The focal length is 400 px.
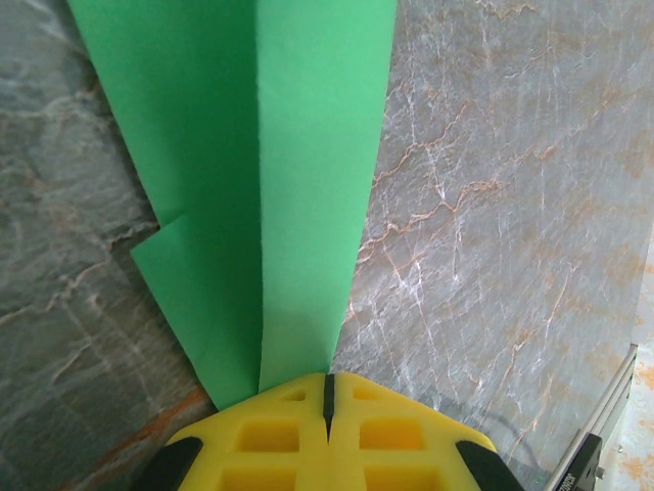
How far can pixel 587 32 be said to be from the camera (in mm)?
185

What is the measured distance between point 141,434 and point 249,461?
21 mm

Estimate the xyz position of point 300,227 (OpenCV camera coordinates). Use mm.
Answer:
(-4, -4, 78)

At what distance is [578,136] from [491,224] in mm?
101

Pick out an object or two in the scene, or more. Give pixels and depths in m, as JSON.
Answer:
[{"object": "paper", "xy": [308, 184], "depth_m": 0.077}]

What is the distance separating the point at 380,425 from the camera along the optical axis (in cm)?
7.0

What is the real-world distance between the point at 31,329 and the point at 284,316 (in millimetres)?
42

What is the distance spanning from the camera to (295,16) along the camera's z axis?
0.222ft

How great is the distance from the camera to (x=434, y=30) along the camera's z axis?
10.4 centimetres

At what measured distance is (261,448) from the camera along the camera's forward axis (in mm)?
72

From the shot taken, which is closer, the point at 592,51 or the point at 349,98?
the point at 349,98

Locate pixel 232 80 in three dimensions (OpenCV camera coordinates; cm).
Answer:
(-1.4, -2.6, 6.3)

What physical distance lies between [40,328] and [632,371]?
2.193 feet

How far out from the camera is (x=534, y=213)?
177 millimetres

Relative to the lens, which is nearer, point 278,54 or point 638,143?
point 278,54

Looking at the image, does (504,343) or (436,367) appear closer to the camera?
(436,367)

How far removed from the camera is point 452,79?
0.371 ft

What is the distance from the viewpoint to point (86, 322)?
58 mm
